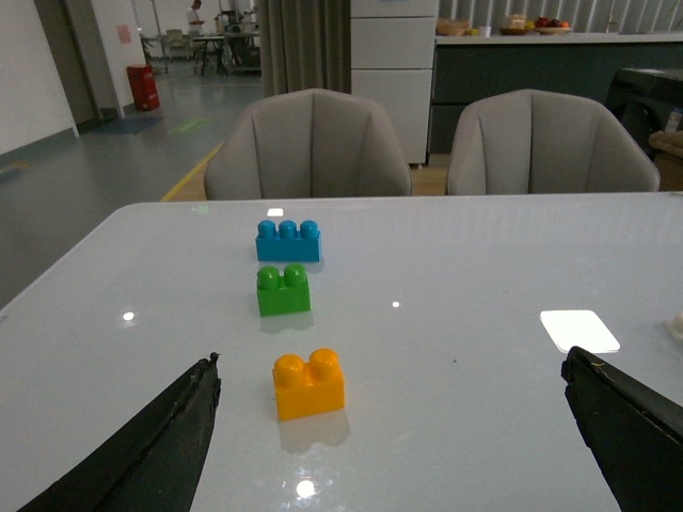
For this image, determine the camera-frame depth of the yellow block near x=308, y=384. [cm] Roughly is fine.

~38 cm

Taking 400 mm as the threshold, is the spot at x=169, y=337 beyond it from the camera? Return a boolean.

true

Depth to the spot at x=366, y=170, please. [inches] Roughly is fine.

~39 in

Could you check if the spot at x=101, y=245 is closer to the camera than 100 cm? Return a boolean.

true

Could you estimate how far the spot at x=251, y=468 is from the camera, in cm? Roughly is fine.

~36 cm

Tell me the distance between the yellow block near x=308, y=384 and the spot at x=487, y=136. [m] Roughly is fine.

~0.85 m

